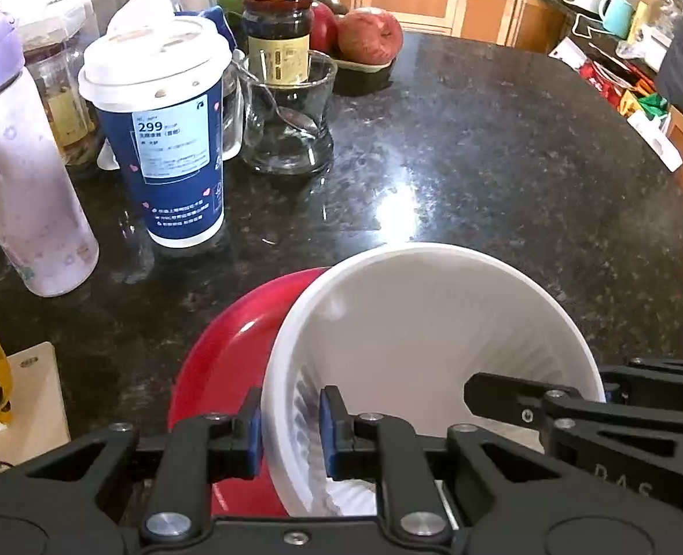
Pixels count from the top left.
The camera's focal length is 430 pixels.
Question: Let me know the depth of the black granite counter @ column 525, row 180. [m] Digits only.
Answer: 0.408

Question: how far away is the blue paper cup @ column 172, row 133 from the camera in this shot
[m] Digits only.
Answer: 0.224

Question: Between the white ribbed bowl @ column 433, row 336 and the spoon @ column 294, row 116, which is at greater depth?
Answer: spoon

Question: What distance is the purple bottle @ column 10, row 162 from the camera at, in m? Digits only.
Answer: 0.185

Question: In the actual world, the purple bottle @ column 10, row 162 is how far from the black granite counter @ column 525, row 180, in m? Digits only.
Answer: 0.437

